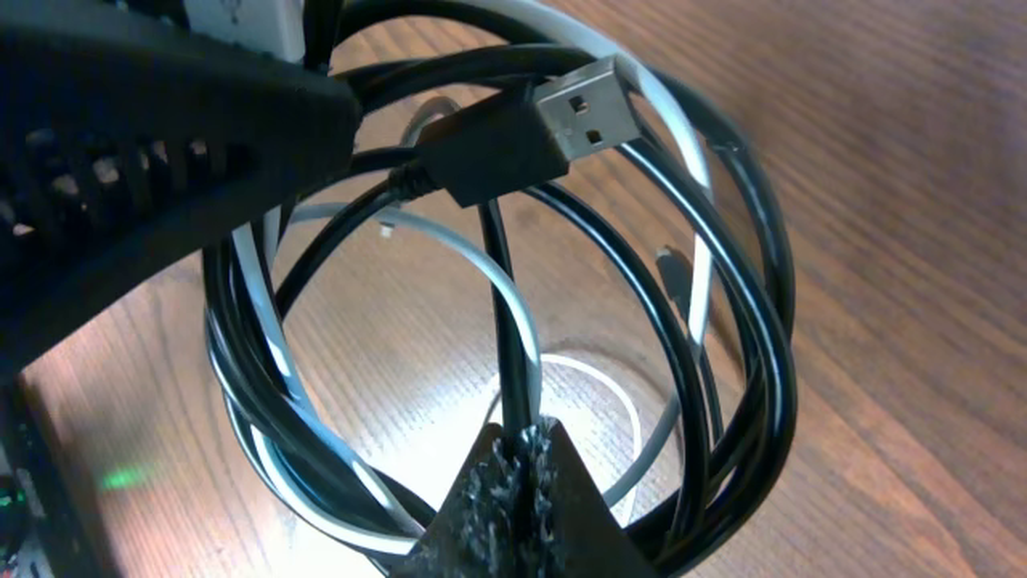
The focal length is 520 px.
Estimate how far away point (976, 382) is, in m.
0.198
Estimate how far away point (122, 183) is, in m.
0.064
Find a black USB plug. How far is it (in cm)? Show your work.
Location: (539, 122)
Edges: (431, 177), (625, 94)
Size in pixels = √((625 - 431)² + (177 - 94)²) = 211 px
True size ≈ 3.3 cm
Depth = focal length · true size / size in pixels = 520 · 3.3 / 211 = 8.1 cm
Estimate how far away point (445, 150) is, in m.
0.082
